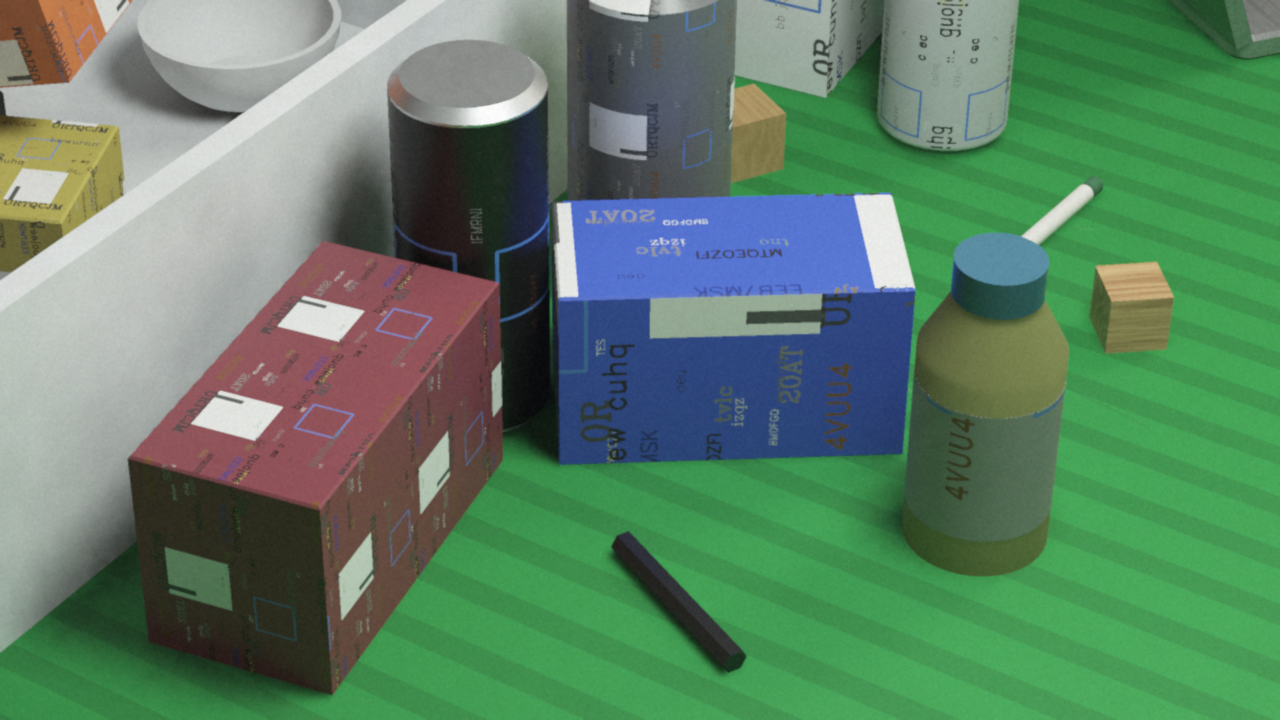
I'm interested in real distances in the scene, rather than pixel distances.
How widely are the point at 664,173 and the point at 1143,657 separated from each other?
0.245m

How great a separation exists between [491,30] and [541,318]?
123 millimetres

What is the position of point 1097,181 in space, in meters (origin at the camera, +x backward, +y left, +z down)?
(-1.151, -0.180, -0.070)

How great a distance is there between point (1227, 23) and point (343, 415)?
19.48 inches

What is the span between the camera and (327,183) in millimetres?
1004

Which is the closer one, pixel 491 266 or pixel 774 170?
pixel 491 266

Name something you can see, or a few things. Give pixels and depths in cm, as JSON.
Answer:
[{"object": "bowl", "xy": [236, 42], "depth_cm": 122.5}, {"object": "bottle", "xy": [986, 413], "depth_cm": 92.5}]

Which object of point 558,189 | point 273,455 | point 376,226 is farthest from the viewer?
point 558,189

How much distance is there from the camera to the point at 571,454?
3.302 ft

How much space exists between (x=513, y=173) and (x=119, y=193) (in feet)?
0.546

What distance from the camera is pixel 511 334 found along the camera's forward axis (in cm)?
99.6

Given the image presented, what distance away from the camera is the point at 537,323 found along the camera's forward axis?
3.294ft

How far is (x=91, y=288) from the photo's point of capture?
907mm

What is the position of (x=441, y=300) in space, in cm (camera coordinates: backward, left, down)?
(-95.7, 6.5, -2.0)

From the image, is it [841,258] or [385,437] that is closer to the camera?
[385,437]

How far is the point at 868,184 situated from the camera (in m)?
1.160

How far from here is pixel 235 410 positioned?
2.977 ft

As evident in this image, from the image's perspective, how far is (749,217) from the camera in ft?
3.314
